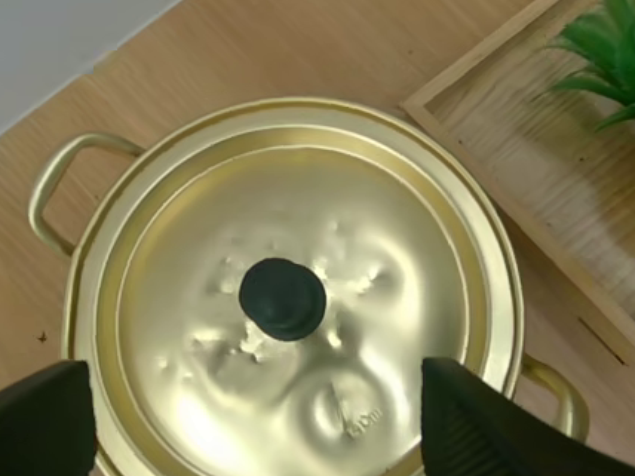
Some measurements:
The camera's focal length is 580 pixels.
Prompt: Between the black knob located at column 284, row 298 and the spot at column 328, row 134, which is at greater depth? Use a full sentence.
Response: Of the black knob located at column 284, row 298 and the spot at column 328, row 134, the more remote from the camera is the spot at column 328, row 134.

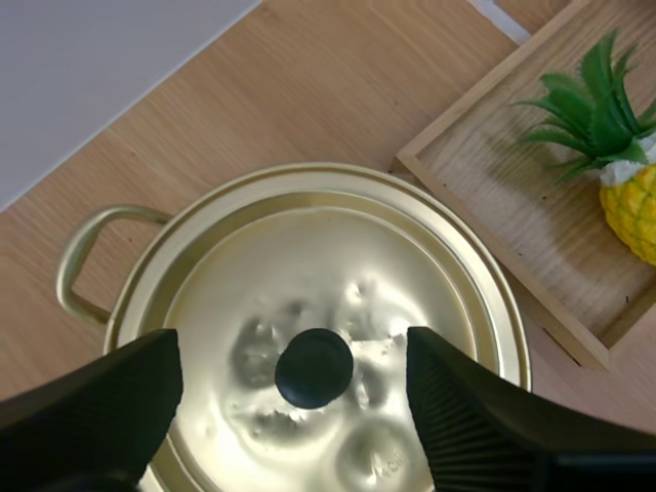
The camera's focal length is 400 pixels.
Prompt: Between the spot at column 233, row 422 and the spot at column 402, row 73, which is at greater depth? Use a full sentence.
Response: Of the spot at column 233, row 422 and the spot at column 402, row 73, the more remote from the camera is the spot at column 402, row 73.

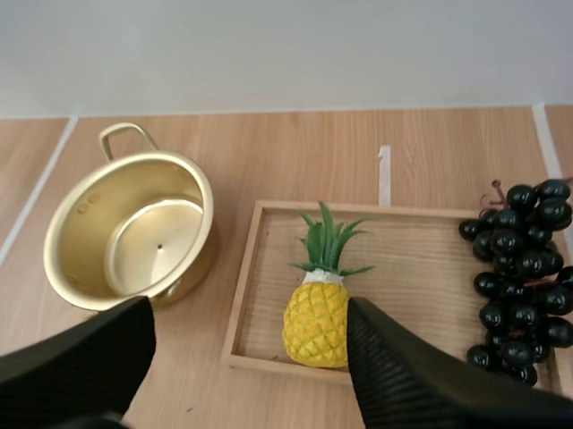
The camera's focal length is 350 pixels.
Prompt: Between the wooden tray located at column 421, row 251 and the small yellow pineapple located at column 320, row 309, which is at greater depth? Use a full sentence.
Response: Of the wooden tray located at column 421, row 251 and the small yellow pineapple located at column 320, row 309, the more remote from the camera is the wooden tray.

